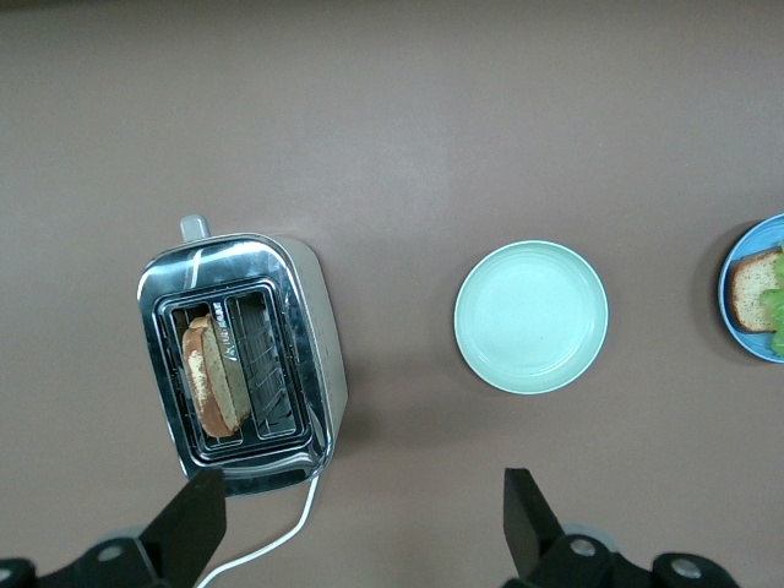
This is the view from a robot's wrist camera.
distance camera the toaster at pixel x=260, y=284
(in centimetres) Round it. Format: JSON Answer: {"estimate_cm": 43}
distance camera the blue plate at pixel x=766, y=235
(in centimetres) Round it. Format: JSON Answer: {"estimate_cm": 61}
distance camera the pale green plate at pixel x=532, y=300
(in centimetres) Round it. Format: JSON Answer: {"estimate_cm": 62}
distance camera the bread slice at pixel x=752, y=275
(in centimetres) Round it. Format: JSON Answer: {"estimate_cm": 60}
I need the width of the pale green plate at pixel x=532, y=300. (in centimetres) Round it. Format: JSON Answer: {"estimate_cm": 20}
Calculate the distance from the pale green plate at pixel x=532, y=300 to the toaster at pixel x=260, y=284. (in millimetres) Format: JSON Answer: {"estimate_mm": 354}
